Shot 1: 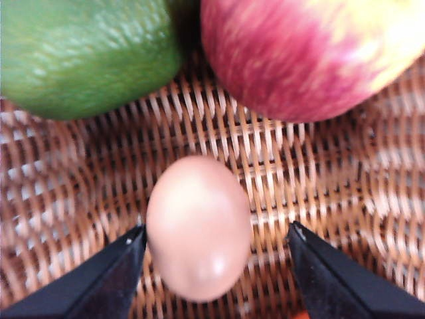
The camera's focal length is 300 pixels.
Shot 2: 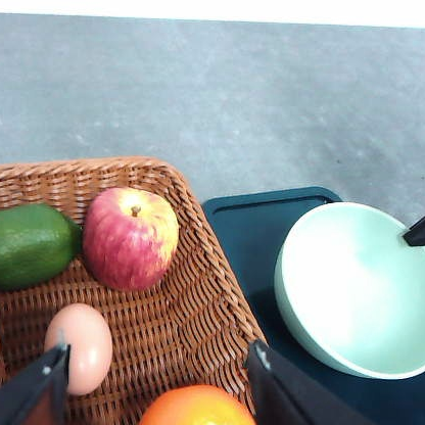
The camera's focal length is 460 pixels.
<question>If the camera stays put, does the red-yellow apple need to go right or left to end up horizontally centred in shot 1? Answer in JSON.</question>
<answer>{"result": "left"}</answer>
